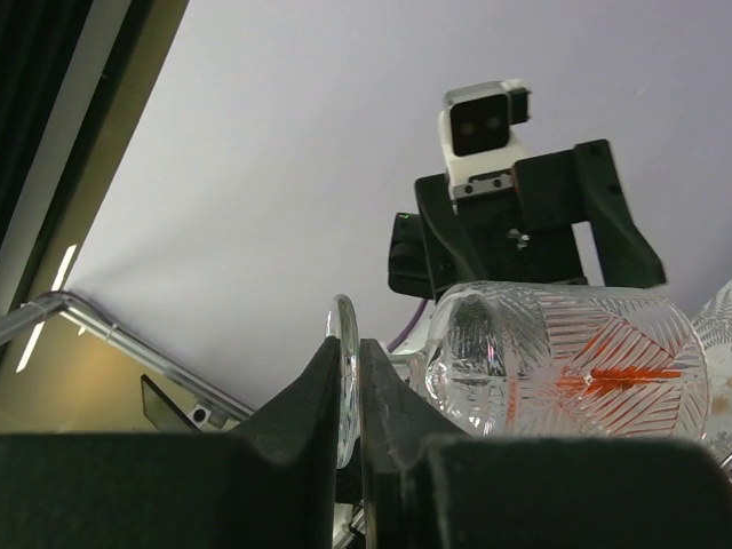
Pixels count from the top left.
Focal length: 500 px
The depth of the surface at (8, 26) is 1.87 meters.
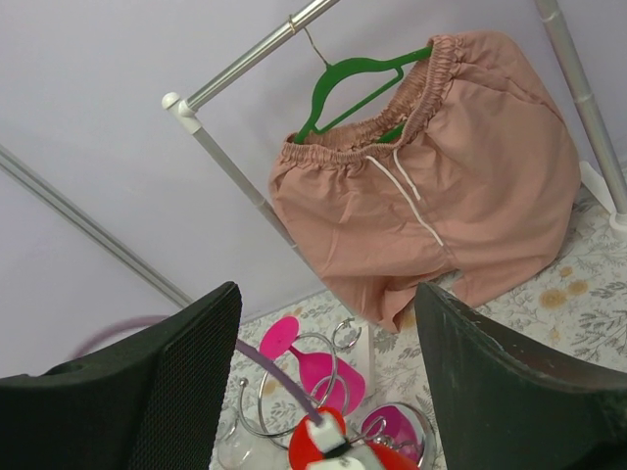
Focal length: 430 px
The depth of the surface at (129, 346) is 0.09 meters.
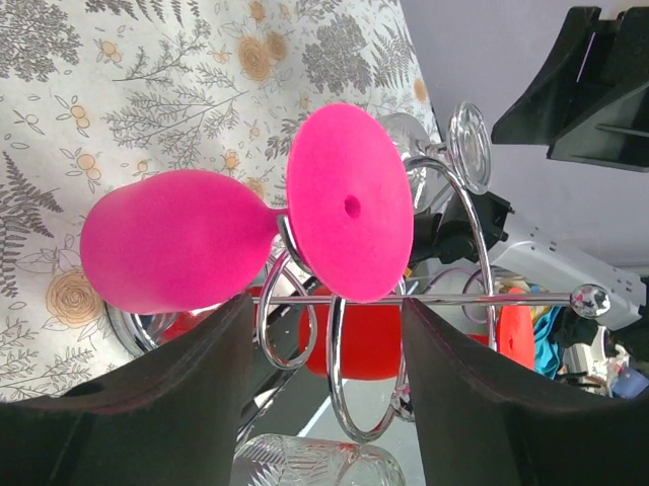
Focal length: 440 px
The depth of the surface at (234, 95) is 0.43 meters.
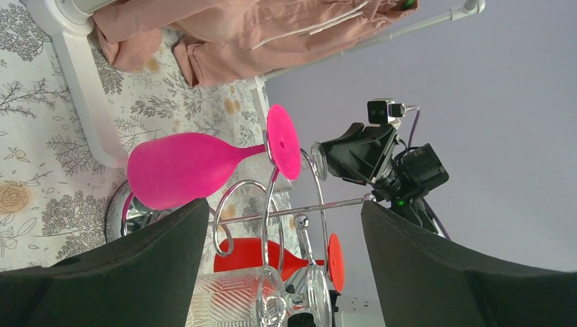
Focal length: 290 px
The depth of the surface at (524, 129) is 0.76 meters.
